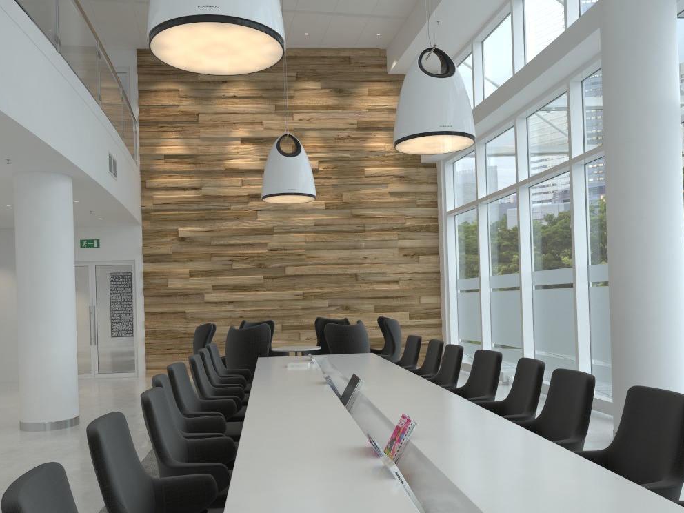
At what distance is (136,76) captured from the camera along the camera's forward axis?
12.7m

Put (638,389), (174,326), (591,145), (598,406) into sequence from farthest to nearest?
(174,326)
(591,145)
(598,406)
(638,389)

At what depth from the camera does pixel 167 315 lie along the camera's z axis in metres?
12.4

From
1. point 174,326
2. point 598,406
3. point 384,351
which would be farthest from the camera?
point 174,326

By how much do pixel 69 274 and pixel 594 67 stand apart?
6.94m

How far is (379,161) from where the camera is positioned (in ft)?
42.7

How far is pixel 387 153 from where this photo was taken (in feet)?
42.7

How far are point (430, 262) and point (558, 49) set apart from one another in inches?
233

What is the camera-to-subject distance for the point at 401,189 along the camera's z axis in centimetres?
1296

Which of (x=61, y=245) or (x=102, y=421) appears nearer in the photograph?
(x=102, y=421)

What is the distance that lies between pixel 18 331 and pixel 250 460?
227 inches

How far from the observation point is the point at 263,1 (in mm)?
3813

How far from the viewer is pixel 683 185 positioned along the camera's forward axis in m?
6.21

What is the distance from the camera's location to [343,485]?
2.29m

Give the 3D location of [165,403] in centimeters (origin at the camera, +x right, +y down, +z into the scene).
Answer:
(-104, 87, 354)

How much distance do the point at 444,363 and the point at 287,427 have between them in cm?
302

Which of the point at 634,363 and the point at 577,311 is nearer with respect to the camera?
the point at 634,363

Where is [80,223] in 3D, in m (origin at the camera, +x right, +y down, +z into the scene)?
(-5.08, -0.65, 11.91)

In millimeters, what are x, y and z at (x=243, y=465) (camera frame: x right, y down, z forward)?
(-433, 913, 2623)

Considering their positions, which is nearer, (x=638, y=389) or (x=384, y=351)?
(x=638, y=389)

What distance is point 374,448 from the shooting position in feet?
8.85

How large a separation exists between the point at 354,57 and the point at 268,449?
11.4 meters

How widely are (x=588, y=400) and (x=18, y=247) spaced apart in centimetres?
661
